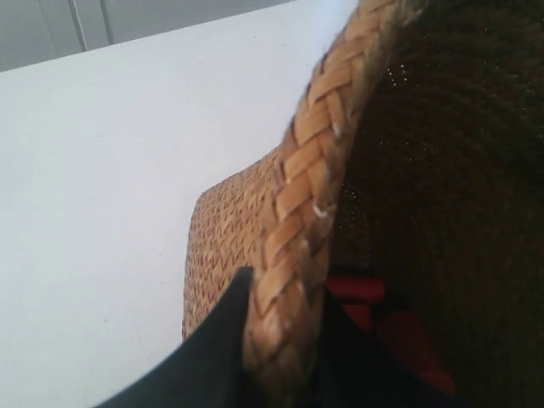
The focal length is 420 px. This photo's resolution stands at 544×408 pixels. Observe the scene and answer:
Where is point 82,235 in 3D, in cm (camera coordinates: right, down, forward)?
(-18.2, 4.8, 40.9)

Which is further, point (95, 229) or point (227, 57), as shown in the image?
point (227, 57)

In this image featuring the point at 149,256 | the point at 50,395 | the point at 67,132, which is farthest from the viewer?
the point at 67,132

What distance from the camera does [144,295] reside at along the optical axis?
381mm

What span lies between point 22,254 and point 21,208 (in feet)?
0.171

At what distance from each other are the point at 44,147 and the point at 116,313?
0.700 feet

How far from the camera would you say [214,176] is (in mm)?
470

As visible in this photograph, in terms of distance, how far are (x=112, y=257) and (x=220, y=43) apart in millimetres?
351

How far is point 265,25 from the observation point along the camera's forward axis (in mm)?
646

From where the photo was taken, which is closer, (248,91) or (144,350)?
(144,350)

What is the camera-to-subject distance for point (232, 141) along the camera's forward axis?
504mm

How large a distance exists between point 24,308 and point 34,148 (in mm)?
184

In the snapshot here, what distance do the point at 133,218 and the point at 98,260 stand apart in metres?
0.053

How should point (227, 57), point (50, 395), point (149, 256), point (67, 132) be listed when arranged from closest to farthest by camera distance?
point (50, 395) < point (149, 256) < point (67, 132) < point (227, 57)

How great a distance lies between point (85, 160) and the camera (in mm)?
461

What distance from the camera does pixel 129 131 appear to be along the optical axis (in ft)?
1.618

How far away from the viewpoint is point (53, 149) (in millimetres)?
464

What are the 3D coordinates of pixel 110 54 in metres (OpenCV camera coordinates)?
(-0.215, -0.174, 0.565)

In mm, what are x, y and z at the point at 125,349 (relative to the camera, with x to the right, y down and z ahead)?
(-121, 137, 351)

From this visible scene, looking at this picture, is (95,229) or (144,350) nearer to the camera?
(144,350)

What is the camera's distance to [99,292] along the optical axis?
1.239 ft

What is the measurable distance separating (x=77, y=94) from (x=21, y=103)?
6.2 cm

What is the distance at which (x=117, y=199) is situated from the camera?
0.438 m
